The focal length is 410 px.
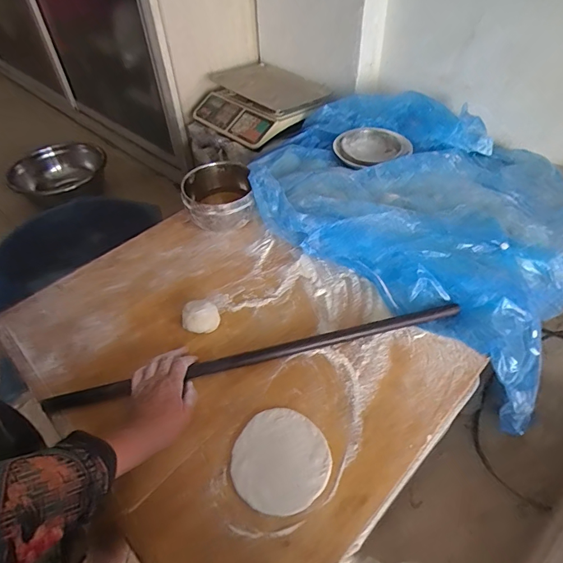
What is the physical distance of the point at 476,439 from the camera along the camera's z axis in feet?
2.816

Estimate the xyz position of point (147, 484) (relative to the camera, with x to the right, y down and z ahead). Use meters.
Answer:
(-0.180, 0.271, 0.545)

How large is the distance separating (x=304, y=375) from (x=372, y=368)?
0.357 feet

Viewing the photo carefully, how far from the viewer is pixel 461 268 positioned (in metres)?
0.697

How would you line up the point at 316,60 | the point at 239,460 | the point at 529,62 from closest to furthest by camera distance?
the point at 239,460 < the point at 529,62 < the point at 316,60

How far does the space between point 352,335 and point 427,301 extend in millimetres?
155

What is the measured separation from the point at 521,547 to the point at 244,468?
0.564 m

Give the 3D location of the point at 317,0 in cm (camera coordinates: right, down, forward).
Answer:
(9.9, -78.2, 112.6)

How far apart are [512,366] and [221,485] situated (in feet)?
1.561

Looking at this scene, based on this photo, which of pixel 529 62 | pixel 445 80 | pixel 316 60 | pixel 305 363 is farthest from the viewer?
pixel 316 60

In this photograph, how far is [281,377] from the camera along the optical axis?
638 millimetres

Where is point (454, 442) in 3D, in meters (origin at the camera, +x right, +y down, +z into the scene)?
(0.363, 0.337, 0.849)

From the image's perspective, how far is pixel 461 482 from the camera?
2.632ft

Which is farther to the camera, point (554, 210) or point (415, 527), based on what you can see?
point (554, 210)

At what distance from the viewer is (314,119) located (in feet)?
3.567

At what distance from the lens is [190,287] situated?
780 mm

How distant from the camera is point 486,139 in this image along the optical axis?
1.018 meters

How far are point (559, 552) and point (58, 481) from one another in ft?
2.219

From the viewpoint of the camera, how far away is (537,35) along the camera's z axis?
0.884m

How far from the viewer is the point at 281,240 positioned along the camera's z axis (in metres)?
0.852

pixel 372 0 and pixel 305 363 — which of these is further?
pixel 372 0

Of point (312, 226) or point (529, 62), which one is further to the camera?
point (529, 62)

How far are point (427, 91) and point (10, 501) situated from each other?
3.991 ft
